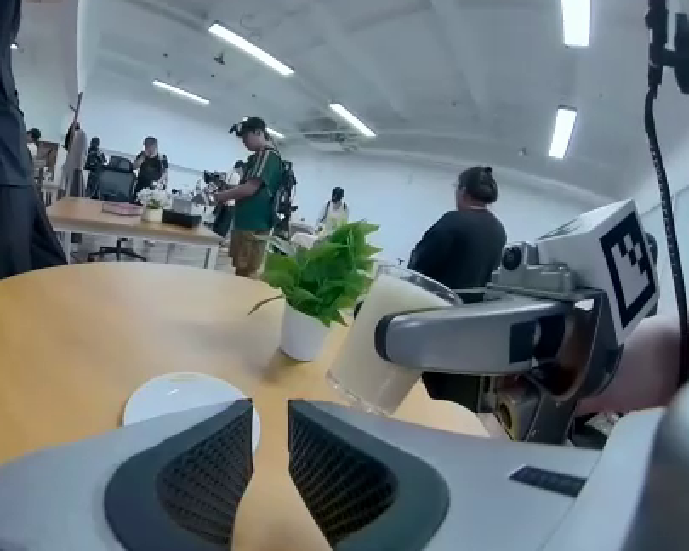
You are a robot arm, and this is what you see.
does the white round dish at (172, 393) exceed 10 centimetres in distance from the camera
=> yes
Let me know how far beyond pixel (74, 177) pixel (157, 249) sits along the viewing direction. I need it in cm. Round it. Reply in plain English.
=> 154 centimetres behind.
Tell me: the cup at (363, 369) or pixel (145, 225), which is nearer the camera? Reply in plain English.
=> Going with the cup at (363, 369).
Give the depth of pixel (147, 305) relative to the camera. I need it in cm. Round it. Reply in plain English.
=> I'd estimate 41 centimetres.
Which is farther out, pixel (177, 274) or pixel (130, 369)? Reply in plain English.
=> The farther one is pixel (177, 274).
